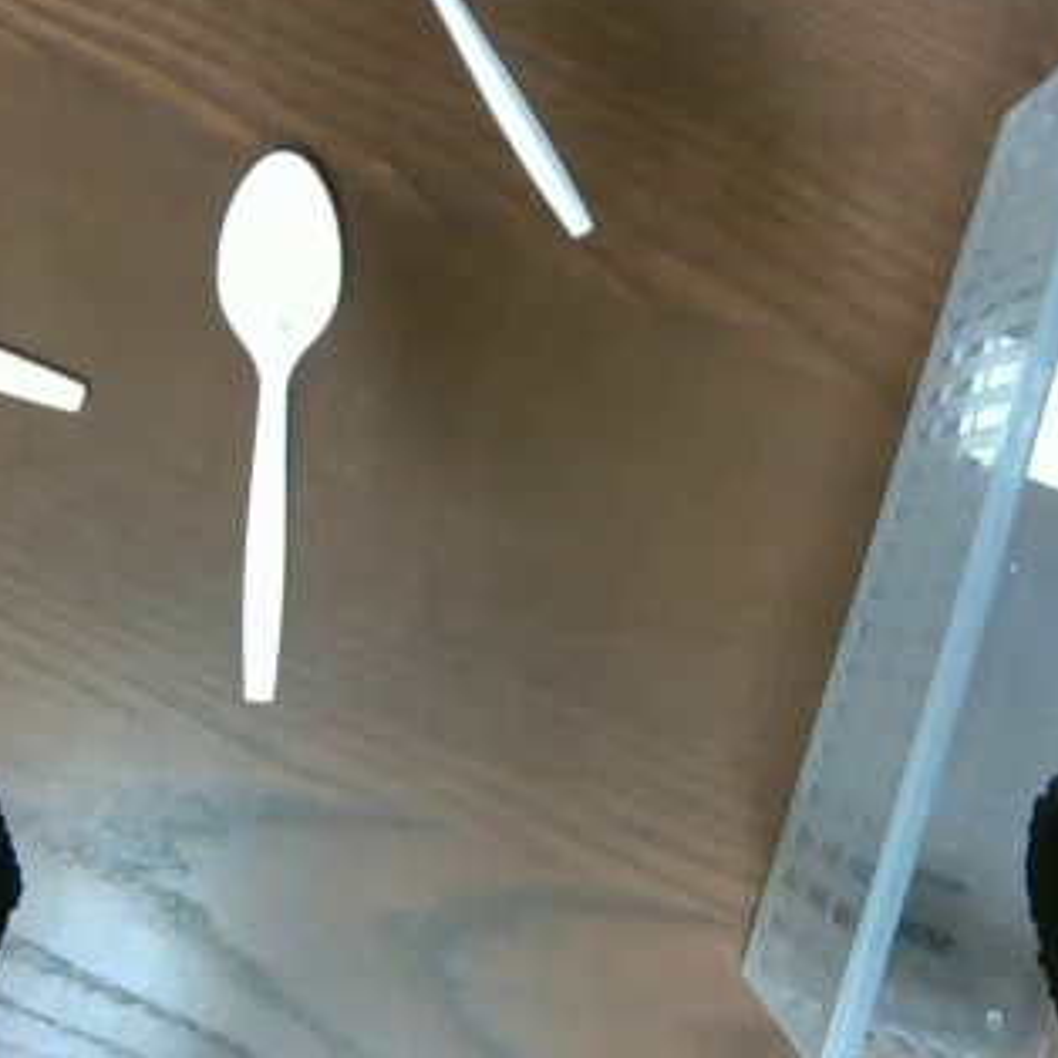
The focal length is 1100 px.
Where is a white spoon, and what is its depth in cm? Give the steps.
Position in the image: (277, 277)
Edges: (281, 153), (281, 635)
Apparent size = 635 − 153 = 482 px
True size ≈ 15.1 cm
Distance from the camera = focal length × true size / apparent size = 1100 × 15.1 / 482 = 34.5 cm
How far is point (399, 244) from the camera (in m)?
0.357
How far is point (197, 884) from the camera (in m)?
0.327
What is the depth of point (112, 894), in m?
0.323
